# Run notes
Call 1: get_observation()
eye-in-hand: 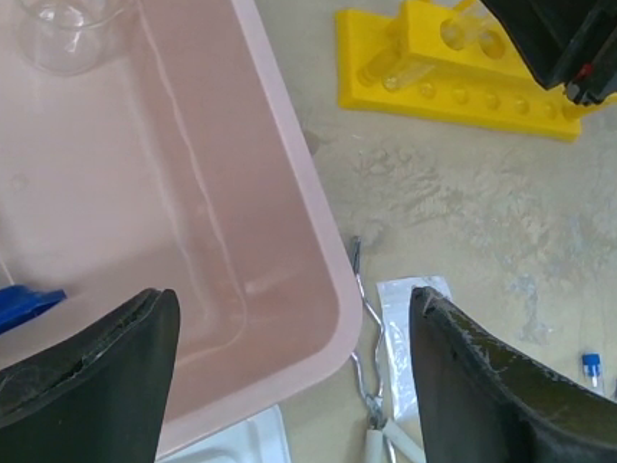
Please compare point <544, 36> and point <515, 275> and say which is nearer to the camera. point <544, 36>
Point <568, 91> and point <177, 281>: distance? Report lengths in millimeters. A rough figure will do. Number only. 244
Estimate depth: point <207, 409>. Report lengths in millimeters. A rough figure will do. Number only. 236
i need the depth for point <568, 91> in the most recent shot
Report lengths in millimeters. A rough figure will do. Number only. 300
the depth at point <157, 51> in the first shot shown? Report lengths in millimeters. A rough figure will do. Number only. 356
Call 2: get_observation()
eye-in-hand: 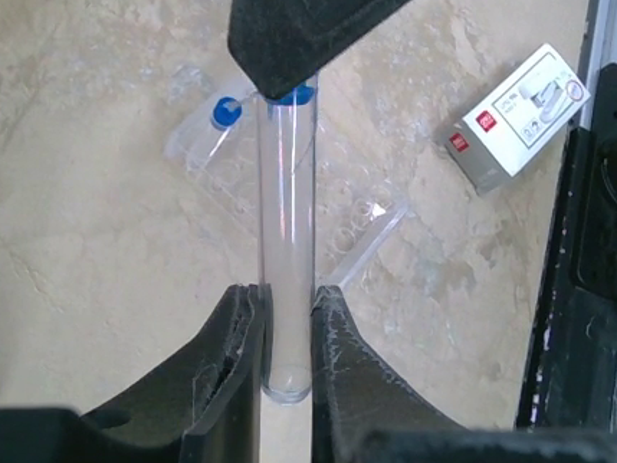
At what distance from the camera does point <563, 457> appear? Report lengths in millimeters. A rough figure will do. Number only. 32
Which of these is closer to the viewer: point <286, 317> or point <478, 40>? point <286, 317>
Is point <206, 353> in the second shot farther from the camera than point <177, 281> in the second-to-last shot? no
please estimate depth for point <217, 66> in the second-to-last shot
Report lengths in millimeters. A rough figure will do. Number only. 296
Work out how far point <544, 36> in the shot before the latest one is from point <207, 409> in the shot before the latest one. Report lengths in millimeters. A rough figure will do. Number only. 242
